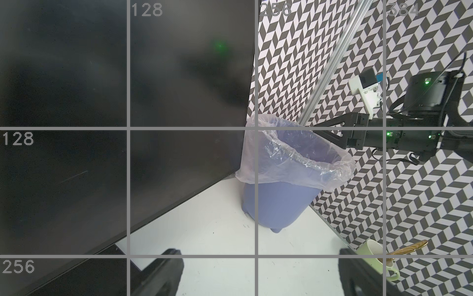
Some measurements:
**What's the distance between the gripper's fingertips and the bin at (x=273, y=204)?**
That's about 370 millimetres.

